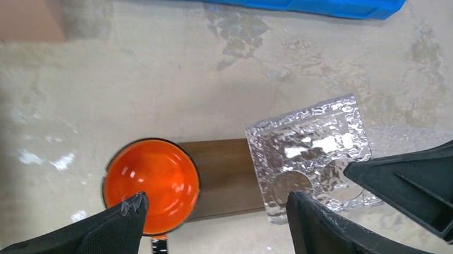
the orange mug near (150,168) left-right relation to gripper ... left
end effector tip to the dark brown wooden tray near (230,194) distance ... 20.9 cm
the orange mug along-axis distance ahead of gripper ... 12.0 cm
